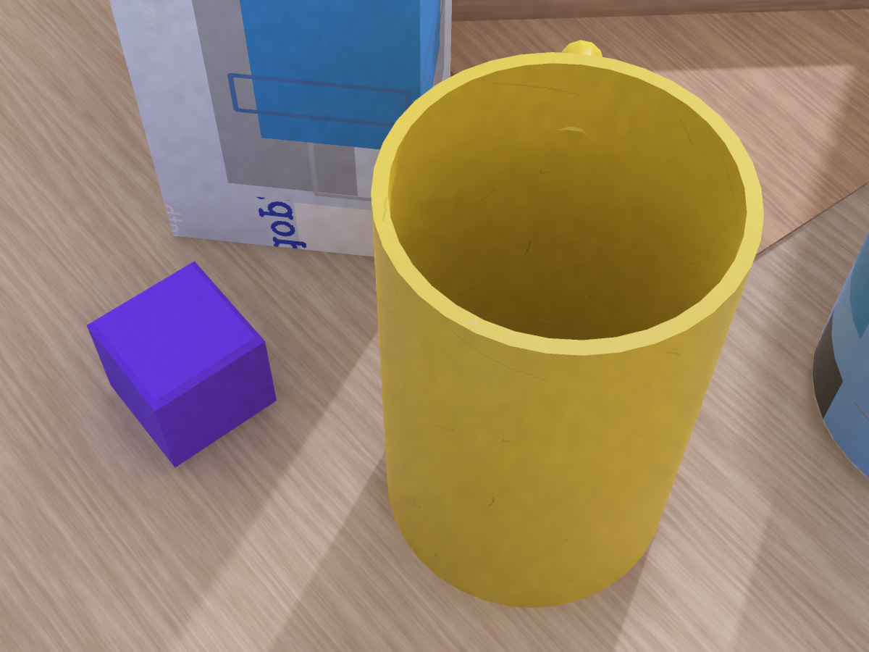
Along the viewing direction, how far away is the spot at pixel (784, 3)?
0.408 m

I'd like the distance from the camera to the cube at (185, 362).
0.298 m

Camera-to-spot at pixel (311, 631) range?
0.294 m

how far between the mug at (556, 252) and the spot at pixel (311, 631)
0.105 m

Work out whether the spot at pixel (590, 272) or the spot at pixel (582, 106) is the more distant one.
The spot at pixel (590, 272)

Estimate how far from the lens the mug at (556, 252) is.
0.292 m

